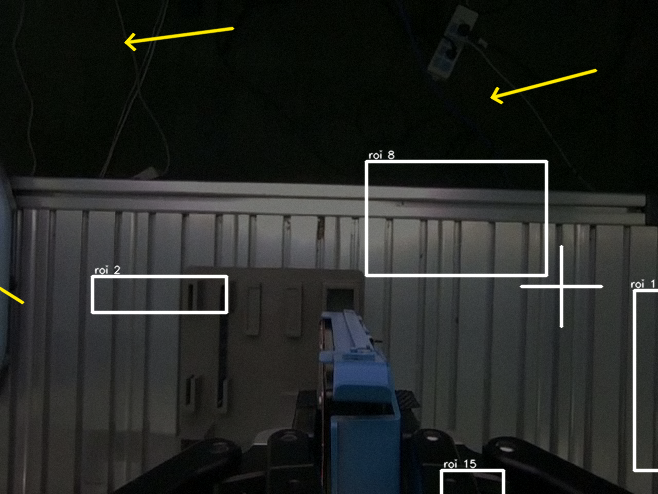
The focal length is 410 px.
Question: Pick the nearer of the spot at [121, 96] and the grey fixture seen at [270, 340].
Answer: the grey fixture seen at [270, 340]

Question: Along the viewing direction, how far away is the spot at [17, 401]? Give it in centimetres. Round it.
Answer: 47 cm

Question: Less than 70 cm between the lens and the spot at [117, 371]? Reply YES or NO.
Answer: YES

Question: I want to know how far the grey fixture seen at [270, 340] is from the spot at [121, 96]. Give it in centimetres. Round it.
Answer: 120 cm

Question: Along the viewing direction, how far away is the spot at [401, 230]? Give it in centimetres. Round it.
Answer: 47 cm

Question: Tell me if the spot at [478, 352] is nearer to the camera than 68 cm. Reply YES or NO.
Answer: YES

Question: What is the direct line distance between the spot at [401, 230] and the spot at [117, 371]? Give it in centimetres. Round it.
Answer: 37 cm

